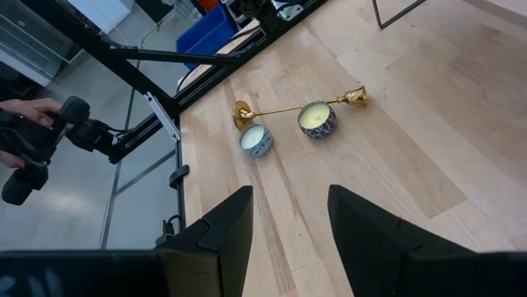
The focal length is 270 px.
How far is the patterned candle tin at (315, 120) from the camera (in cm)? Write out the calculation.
Physical size: about 6.1 cm
Edge pixels: (300, 128), (334, 111)
Size in the image = sqrt((334 - 300)^2 + (128 - 111)^2) = 38 px
Depth = focal length * physical size / size in the image = 270 * 6.1 / 38 = 43.3 cm
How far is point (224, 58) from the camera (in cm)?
70.5
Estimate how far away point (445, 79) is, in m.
0.39
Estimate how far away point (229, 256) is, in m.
0.07
